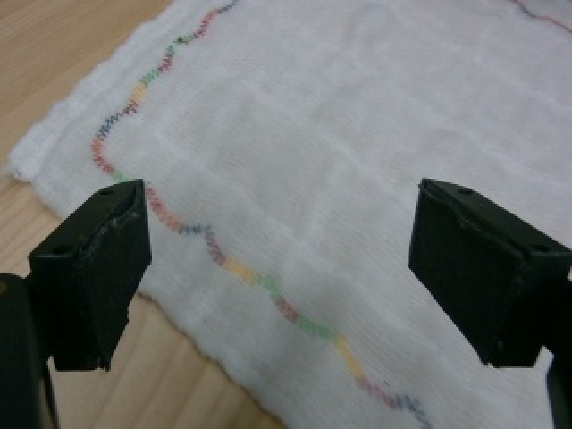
> What depth does the camera see the cloth seen at (x=340, y=152) at?
The cloth seen at (x=340, y=152) sits about 174 millimeters away.
> In this image, which is closer: the surface at (x=47, y=31) or the surface at (x=533, y=299)?
It looks like the surface at (x=533, y=299) is nearer.
> Find the distance between the surface at (x=372, y=328) and the camera.
Around 140 millimeters.
> Tell me the distance from the viewpoint to the surface at (x=526, y=279).
Around 72 millimeters.
> How do the surface at (x=481, y=108) and the surface at (x=197, y=354) compare, which is closer to the camera?
The surface at (x=197, y=354) is closest.
> I want to know how far the surface at (x=172, y=386) is from the camera.
It's roughly 122 millimeters from the lens.
> For the log: distance between the cloth seen at (x=340, y=152) and the surface at (x=481, y=108)?
Close to 78 millimeters.
